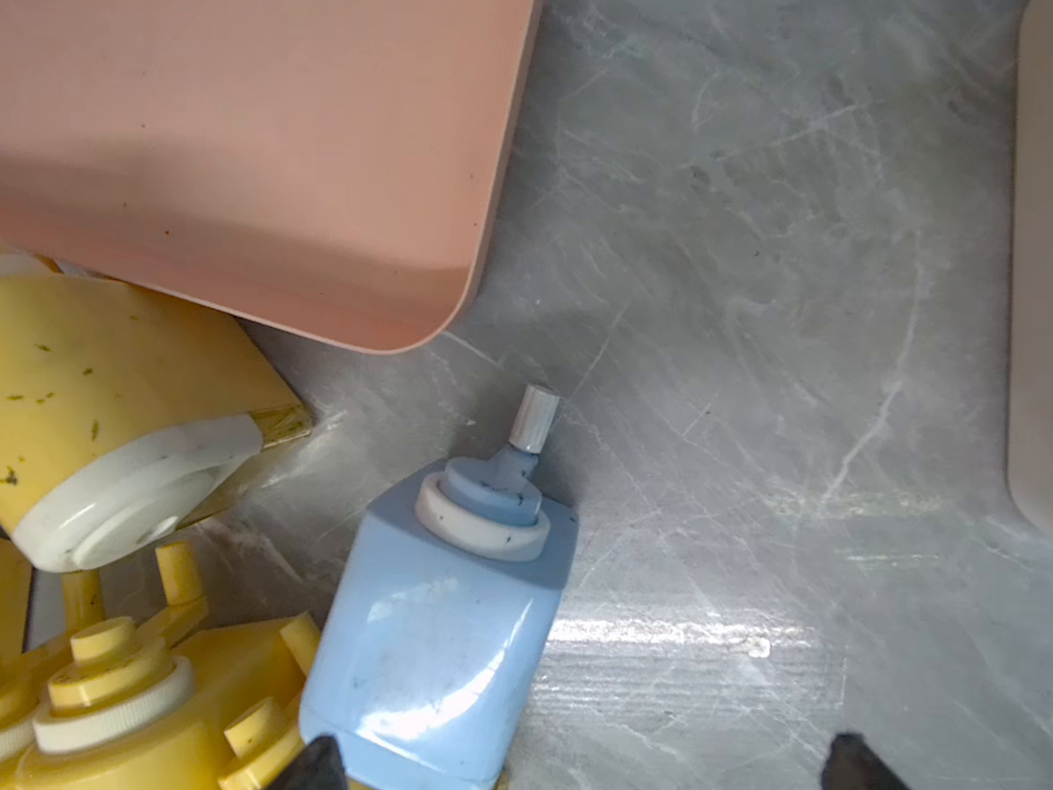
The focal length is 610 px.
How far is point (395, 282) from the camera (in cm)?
21.5
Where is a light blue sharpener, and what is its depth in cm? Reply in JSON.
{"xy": [462, 551], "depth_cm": 14.5}
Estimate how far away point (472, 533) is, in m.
0.14
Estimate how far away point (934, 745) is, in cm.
22.2
